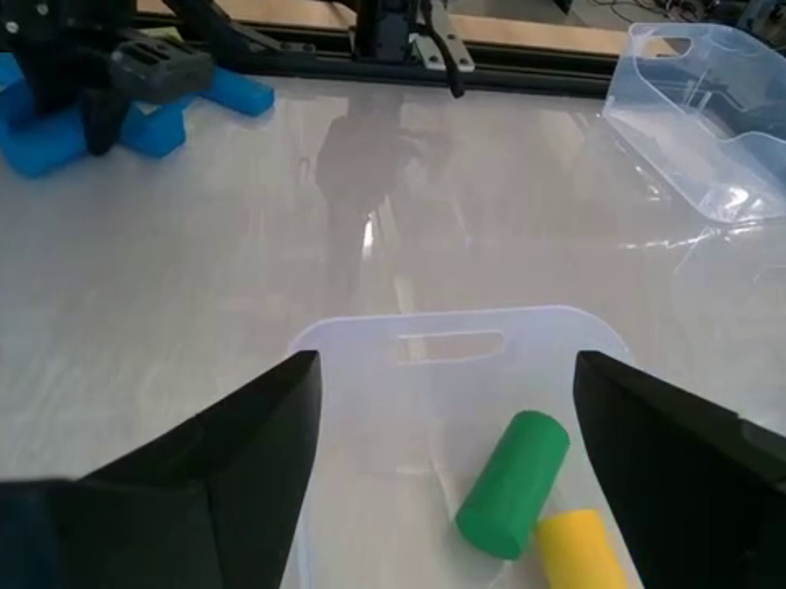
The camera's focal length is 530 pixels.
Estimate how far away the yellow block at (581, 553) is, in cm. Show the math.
Physical size ≈ 2.9 cm
Opposite edges: (543, 564), (611, 546)
Apparent size = sqrt((611 - 543)^2 + (564 - 546)^2) = 70 px
Distance from the camera = focal length * physical size / apparent size = 530 * 2.9 / 70 = 22.0 cm
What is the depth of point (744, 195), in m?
0.417
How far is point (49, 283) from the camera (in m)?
0.296
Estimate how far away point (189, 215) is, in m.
0.348
